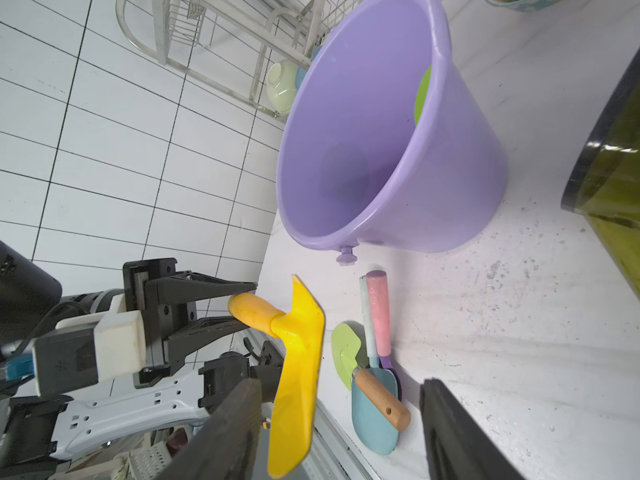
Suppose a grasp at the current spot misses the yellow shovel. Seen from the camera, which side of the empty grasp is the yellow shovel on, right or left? Left.
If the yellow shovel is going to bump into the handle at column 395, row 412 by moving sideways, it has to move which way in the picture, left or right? Right.
